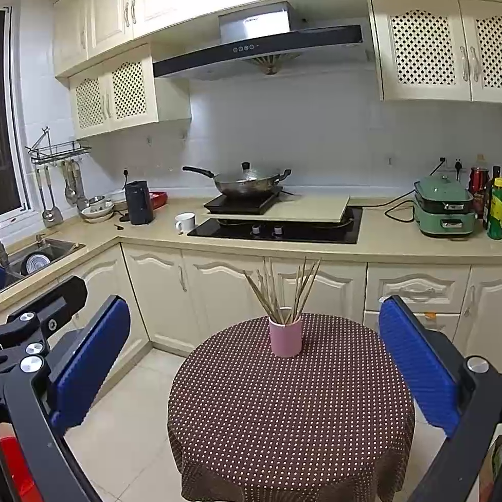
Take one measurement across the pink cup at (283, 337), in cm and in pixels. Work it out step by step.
Actual span ≈ 7.9 cm
Endpoints: (269, 337), (302, 337)
Span in pixels = 302 - 269 = 33 px
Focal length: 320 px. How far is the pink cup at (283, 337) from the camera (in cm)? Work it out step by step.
Distance = focal length · actual span / span in pixels = 320 · 7.9 / 33 = 76.6 cm
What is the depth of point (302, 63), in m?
1.470
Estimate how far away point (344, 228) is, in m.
1.293
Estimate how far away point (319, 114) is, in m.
1.525
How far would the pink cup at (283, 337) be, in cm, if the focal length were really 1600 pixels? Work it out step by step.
Distance = focal length · actual span / span in pixels = 1600 · 7.9 / 33 = 383.0 cm
